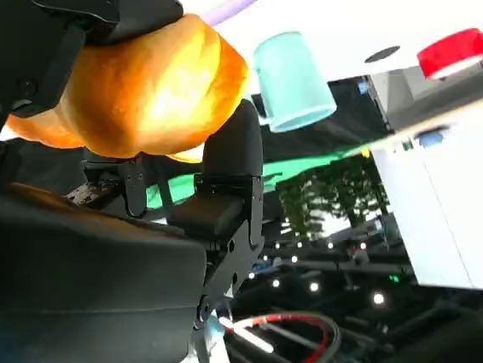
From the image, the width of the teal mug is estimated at 0.07 meters.
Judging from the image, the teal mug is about 0.11 meters long.
